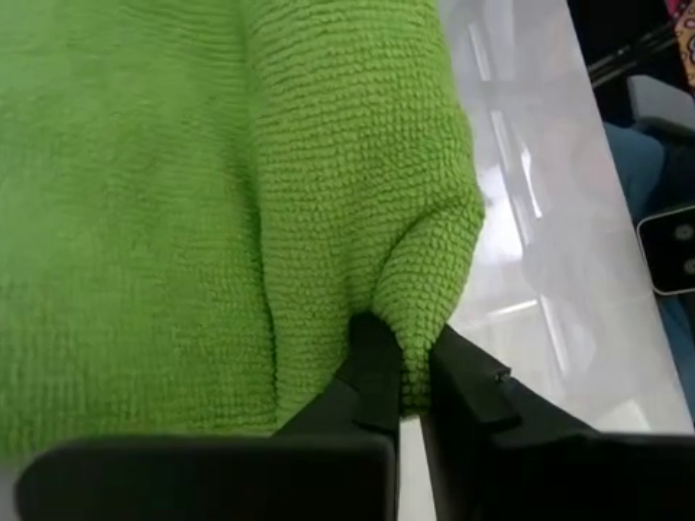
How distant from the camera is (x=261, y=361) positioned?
0.120m

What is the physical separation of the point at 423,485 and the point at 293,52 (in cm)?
11.8

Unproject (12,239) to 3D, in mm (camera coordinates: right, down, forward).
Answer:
(-68, -4, 96)

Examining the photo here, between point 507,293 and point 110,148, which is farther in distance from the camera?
point 507,293

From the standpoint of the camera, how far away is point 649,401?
221 mm

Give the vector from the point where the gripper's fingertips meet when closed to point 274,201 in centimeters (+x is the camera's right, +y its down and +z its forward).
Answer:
(-3.2, -3.5, 0.7)

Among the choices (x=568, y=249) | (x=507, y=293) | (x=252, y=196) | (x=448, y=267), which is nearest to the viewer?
(x=448, y=267)

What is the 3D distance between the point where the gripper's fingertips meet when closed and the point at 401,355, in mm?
25

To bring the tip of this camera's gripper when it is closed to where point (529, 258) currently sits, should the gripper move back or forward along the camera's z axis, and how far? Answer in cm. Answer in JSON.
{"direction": "forward", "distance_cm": 8.1}

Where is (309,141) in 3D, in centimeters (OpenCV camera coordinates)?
(-0.9, -2.8, 11.1)

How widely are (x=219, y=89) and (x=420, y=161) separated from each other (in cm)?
6.4

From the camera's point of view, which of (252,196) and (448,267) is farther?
(252,196)

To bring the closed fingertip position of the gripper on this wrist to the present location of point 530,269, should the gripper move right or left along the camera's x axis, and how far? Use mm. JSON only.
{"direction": "right", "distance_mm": 61}

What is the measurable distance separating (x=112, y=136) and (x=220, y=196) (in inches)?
1.12

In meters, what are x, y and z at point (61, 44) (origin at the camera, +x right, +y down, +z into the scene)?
(-0.067, -0.050, 0.111)

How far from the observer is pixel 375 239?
108 mm

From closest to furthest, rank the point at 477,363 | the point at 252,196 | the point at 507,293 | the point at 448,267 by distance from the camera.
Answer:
the point at 477,363
the point at 448,267
the point at 252,196
the point at 507,293

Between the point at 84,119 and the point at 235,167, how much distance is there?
1.44 inches

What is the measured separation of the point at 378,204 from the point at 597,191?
18.8 cm

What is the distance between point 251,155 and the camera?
131 millimetres

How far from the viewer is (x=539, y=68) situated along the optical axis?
24.3 centimetres

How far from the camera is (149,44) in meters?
0.125

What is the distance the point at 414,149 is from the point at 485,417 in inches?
2.54

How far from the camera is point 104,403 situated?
0.324 feet

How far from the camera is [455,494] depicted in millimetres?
75

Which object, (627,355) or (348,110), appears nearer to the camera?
(348,110)

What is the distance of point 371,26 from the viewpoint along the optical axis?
108mm
